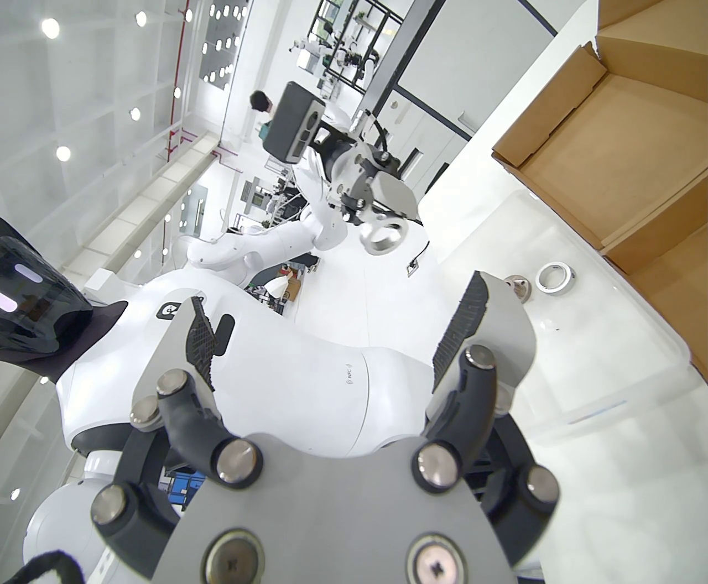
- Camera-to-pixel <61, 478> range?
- Depth: 405 cm.
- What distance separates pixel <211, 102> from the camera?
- 471 cm.
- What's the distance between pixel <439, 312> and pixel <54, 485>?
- That's roughly 654 cm.
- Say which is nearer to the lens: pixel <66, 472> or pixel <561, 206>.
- Pixel <561, 206> is closer to the camera.
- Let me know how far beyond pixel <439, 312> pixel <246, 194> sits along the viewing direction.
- Estimated 365 cm.
